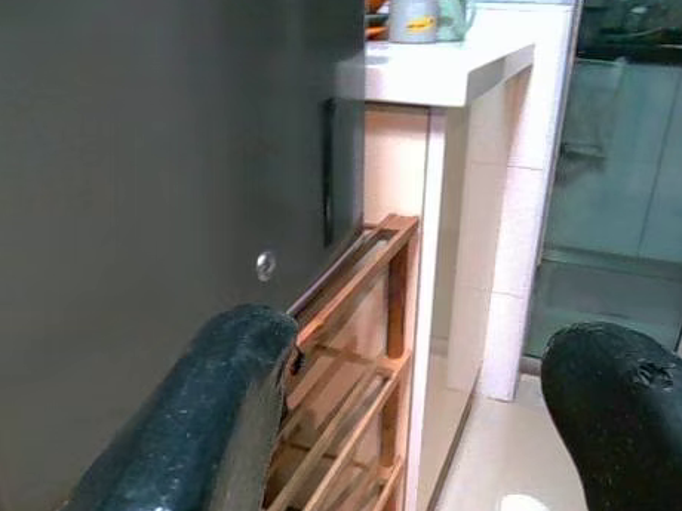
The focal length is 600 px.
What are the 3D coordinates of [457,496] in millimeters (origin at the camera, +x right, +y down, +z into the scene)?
(207, 430, 1040)

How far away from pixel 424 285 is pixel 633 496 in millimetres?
643

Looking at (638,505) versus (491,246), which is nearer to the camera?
(638,505)

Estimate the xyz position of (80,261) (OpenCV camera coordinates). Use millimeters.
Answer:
(-114, 3, 271)

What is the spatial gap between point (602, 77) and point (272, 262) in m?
0.97

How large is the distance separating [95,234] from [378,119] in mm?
423

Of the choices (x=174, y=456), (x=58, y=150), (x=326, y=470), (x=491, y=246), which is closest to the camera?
(x=174, y=456)

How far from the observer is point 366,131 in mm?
656

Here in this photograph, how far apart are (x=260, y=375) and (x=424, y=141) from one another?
1.929ft

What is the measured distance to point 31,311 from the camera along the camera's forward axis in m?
0.25

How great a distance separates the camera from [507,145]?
103.4 cm

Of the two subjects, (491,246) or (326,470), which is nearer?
(326,470)

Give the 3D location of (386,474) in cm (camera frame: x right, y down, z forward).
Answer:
(6.0, 29.3, 78.7)

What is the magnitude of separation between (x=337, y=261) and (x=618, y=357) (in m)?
0.48

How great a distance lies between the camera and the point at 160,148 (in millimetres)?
308

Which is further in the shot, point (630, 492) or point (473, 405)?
point (473, 405)

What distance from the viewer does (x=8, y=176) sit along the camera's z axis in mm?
238

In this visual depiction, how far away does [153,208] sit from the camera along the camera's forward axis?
0.31m

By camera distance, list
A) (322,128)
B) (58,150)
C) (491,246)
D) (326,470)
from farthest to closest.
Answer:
(491,246) → (326,470) → (322,128) → (58,150)

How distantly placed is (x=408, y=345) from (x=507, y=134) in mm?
469

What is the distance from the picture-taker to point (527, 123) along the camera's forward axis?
1051mm

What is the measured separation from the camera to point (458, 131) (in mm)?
696

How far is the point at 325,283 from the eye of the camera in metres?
0.53
